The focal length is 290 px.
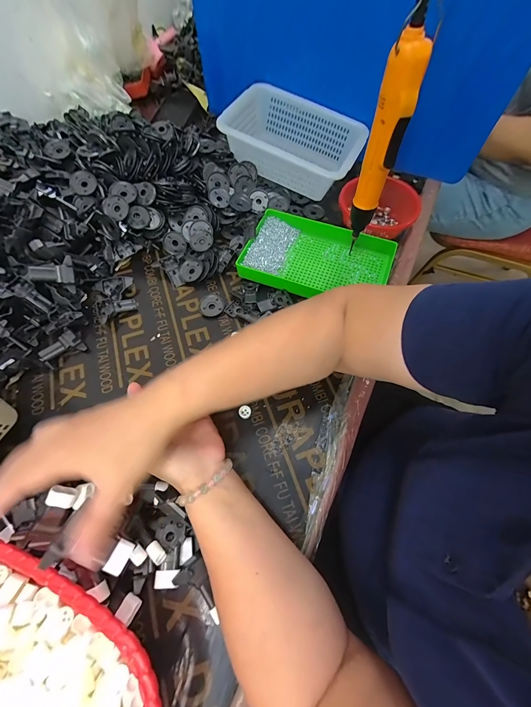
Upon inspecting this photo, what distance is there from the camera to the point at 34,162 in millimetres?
490

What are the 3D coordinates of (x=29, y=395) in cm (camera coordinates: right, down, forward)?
(-34.9, 6.2, 42.8)

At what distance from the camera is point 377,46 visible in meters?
0.43

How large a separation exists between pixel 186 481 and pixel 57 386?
0.28m

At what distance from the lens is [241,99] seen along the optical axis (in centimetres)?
59.2

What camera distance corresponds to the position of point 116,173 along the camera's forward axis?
0.50m

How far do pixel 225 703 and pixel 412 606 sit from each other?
0.23 m

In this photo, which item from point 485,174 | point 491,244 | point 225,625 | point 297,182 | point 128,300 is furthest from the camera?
point 491,244

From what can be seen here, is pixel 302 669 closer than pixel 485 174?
Yes

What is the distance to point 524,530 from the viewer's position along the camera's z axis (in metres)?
0.17

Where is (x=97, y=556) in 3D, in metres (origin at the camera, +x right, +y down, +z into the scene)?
(-0.152, 0.184, 0.262)

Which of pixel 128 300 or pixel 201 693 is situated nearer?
pixel 201 693

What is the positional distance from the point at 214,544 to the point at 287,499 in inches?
4.39

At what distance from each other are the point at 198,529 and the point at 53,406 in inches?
11.38

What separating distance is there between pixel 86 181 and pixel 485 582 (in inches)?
27.69

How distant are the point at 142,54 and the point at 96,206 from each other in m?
0.59

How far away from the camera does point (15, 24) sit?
1.990 ft

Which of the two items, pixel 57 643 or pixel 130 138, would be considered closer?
pixel 57 643

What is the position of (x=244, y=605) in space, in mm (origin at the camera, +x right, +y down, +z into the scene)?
(-20, 238, 272)

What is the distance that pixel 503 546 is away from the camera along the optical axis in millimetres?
181

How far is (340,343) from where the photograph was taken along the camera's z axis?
305 mm

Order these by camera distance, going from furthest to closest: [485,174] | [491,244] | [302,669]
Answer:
[491,244] → [485,174] → [302,669]

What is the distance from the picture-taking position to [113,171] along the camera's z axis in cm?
49.6
